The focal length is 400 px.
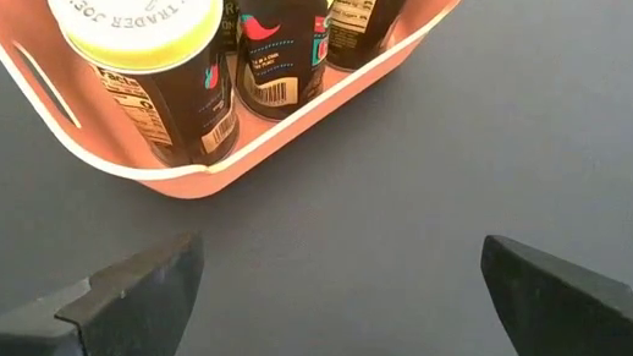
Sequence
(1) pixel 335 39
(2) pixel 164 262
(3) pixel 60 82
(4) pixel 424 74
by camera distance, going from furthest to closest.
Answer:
(4) pixel 424 74, (1) pixel 335 39, (3) pixel 60 82, (2) pixel 164 262

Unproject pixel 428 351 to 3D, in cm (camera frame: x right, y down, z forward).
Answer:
(5.5, 8.5, 19.4)

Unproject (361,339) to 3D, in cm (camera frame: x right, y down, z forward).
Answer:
(2.2, 7.9, 19.3)

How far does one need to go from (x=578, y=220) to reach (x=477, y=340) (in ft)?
0.31

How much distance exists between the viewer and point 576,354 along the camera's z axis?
7.5 cm

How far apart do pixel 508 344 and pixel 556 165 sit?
0.361 ft

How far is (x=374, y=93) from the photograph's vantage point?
24.1 centimetres

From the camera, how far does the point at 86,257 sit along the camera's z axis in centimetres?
19.1

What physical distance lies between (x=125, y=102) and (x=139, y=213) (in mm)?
75

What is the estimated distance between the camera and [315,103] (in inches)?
6.92

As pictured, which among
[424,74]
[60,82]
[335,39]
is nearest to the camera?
[60,82]

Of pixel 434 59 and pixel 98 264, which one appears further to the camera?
pixel 434 59

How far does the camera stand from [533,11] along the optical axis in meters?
0.28

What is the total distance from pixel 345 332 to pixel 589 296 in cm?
13.8

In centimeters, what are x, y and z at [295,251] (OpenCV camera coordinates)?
(-1.1, 3.8, 20.3)

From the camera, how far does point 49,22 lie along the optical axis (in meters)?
0.19

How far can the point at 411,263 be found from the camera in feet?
0.69

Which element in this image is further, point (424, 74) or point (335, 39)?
point (424, 74)

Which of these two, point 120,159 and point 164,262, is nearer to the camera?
point 164,262

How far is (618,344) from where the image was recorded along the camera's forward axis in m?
0.07

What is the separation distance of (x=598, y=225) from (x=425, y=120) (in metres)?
0.12

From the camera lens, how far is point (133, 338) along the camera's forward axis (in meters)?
0.07

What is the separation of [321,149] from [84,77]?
13.6cm
